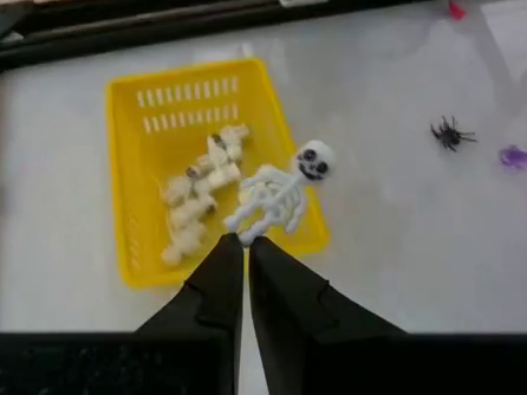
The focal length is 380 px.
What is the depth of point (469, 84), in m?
0.337
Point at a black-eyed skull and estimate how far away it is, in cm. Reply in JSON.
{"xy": [314, 159], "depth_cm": 10.4}
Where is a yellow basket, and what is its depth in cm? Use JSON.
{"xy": [173, 105], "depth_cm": 29.5}
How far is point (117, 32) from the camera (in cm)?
36.0
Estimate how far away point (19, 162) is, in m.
0.308
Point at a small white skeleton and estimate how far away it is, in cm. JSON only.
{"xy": [272, 188], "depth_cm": 11.3}
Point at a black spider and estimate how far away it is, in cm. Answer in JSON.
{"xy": [448, 135], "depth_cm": 30.8}
